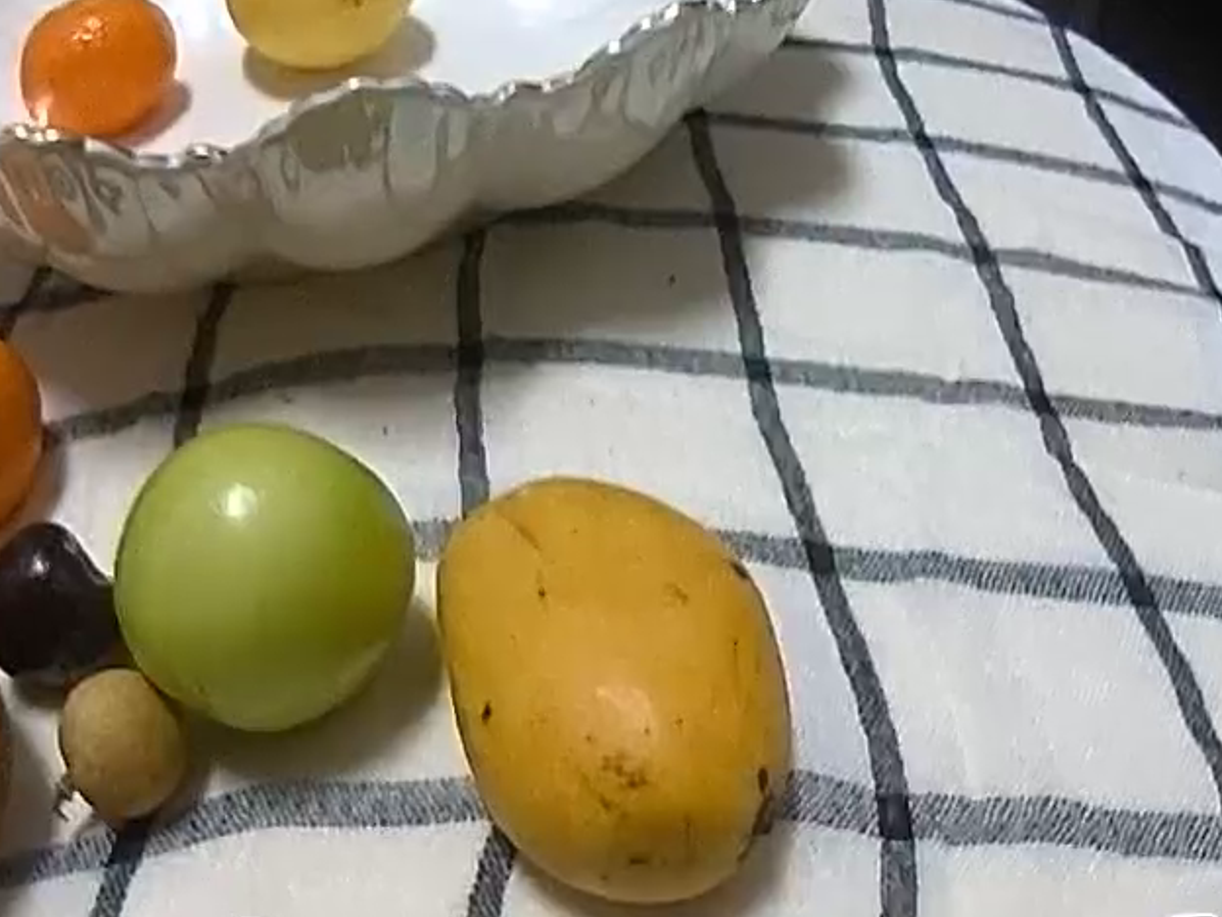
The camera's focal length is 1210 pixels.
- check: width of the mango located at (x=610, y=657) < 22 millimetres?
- No.
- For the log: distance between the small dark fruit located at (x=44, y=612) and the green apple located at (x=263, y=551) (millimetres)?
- About 51 millimetres.
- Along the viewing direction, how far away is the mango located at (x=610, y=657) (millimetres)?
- About 164 millimetres.
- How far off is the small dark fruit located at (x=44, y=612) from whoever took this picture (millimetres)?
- About 181 millimetres.
